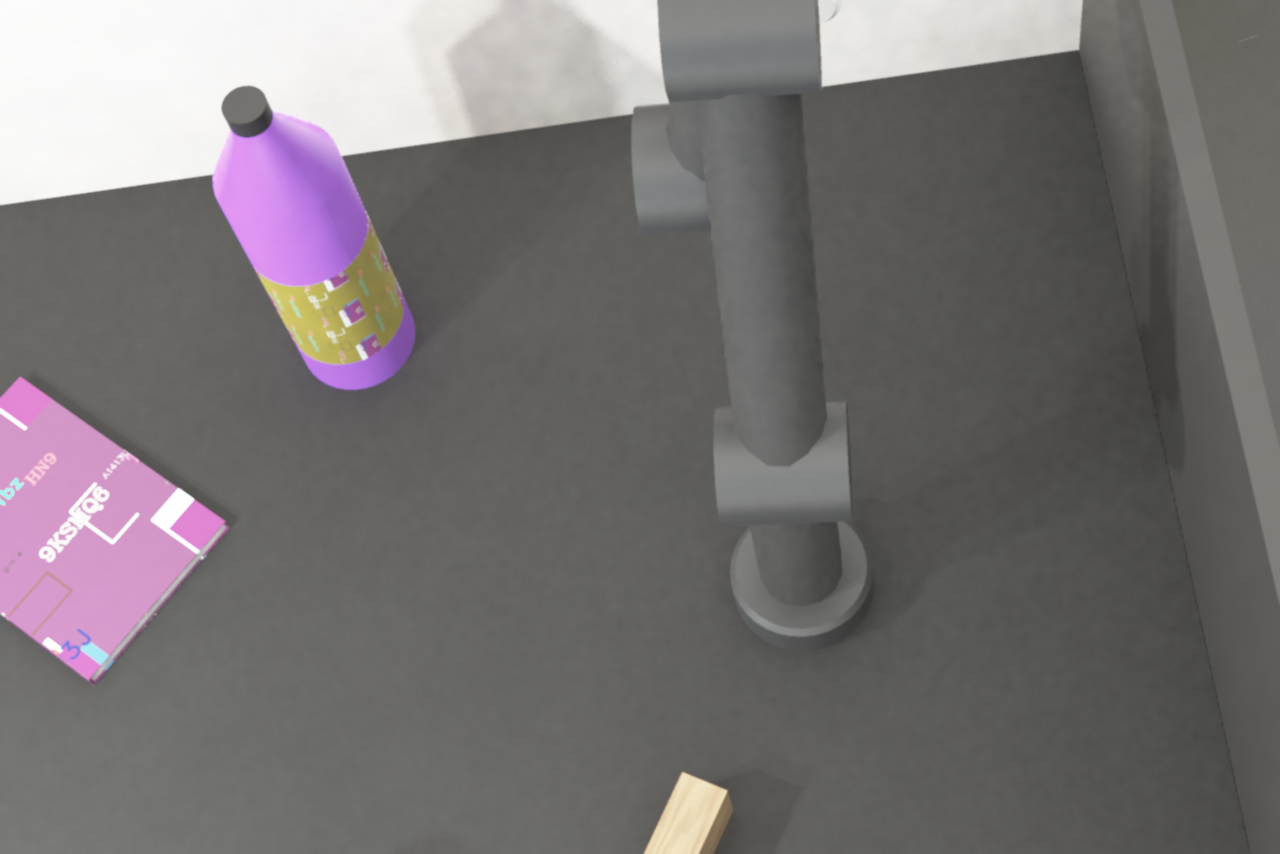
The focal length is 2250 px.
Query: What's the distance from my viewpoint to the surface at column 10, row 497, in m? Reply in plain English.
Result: 1.68 m from the camera.
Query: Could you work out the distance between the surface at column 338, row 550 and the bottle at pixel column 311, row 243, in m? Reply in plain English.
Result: It's about 0.25 m.
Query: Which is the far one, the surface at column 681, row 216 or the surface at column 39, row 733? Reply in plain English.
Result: The surface at column 39, row 733 is deeper.
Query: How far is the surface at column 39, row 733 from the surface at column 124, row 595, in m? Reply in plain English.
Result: It comes to 0.11 m.
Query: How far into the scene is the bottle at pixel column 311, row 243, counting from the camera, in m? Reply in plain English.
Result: About 1.52 m from the camera.
